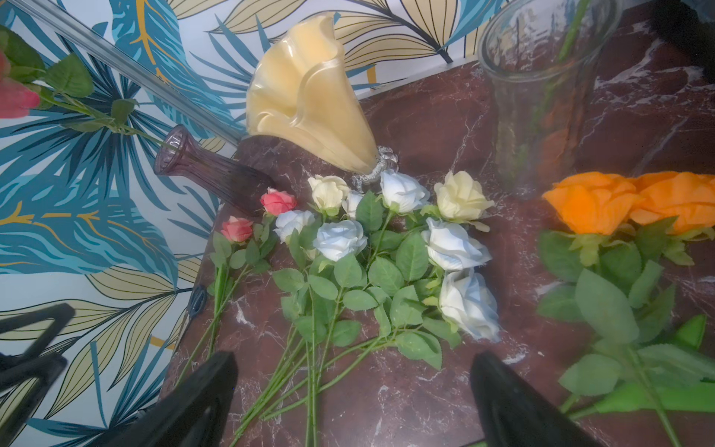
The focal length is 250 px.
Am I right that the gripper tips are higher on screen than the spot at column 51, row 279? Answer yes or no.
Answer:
No.
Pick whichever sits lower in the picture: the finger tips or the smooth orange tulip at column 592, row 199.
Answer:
The finger tips.
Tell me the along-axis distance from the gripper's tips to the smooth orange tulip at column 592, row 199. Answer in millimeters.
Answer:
Roughly 162 millimeters.
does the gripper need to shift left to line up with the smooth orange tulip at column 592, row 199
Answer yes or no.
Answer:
No.
